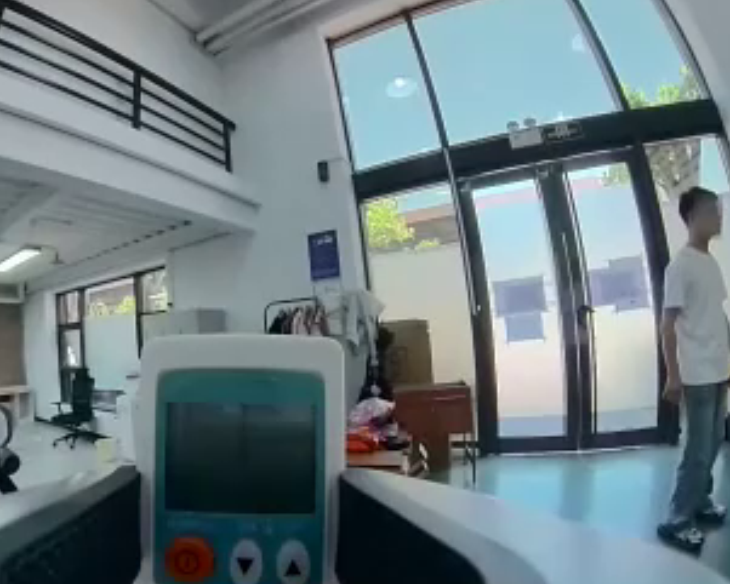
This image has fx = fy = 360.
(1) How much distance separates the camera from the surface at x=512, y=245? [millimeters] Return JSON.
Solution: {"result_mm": 3146}
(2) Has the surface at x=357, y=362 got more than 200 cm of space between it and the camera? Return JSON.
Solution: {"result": true}
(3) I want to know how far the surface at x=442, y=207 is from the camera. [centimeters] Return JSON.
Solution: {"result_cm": 329.9}
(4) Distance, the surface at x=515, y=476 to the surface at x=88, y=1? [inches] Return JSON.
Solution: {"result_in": 200.2}
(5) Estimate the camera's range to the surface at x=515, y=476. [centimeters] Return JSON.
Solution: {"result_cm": 264.5}
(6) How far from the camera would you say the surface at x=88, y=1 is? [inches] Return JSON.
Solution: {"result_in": 77.6}
